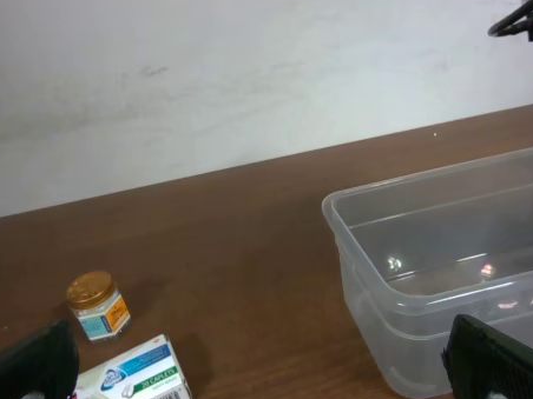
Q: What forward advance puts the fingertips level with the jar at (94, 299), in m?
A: 0.175 m or so.
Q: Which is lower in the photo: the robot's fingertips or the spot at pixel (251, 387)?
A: The spot at pixel (251, 387) is lower in the photo.
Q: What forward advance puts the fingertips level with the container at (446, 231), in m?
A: 0.219 m or so.
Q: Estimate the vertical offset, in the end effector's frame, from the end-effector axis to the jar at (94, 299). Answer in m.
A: It's 0.138 m down.
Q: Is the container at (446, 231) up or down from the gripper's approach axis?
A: It's down.
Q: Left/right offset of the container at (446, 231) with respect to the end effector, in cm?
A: For the container at (446, 231): 15.8 cm right.
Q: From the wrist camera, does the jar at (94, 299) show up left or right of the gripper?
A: For the jar at (94, 299), it's left.
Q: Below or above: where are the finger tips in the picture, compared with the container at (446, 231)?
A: In the picture, the finger tips are below the container at (446, 231).
